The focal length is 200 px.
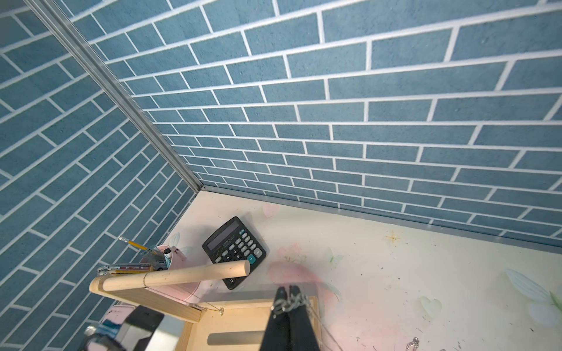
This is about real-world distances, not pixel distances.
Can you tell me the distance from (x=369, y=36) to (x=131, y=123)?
2.097 ft

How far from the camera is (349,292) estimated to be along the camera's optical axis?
42.2 cm

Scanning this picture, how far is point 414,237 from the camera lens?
45.5cm

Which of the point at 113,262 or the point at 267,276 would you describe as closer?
the point at 267,276

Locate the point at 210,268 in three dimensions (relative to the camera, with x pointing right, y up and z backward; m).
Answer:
(-0.095, -0.105, -0.256)

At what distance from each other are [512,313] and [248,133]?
1.966 ft

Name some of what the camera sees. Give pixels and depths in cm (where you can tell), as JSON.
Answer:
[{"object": "necklace", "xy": [286, 304]}, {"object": "jewelry display stand", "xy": [243, 318], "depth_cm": 43.7}]

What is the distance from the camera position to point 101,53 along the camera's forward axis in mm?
461

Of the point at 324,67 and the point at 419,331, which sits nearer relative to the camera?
the point at 324,67

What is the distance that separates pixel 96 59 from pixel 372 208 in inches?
30.04

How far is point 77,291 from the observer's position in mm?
509

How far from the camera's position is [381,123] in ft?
1.119

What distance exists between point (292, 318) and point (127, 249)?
0.730 metres

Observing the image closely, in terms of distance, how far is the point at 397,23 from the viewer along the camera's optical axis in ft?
0.793

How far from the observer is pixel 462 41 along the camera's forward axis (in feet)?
0.765

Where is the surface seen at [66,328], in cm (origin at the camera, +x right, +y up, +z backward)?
(-55.3, -34.7, -49.9)

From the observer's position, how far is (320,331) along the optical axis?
1.271ft

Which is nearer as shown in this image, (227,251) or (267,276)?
(267,276)
